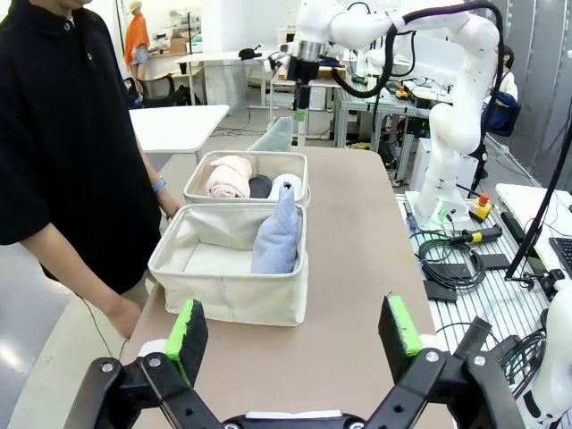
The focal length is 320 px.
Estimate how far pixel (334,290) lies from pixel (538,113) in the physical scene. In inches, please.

145.7 inches

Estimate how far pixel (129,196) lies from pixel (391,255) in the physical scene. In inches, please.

25.1 inches

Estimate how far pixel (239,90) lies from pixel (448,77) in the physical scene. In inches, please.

107.4 inches

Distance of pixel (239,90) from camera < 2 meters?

no

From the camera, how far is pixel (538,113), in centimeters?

272.2 centimeters

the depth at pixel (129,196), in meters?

0.692 meters

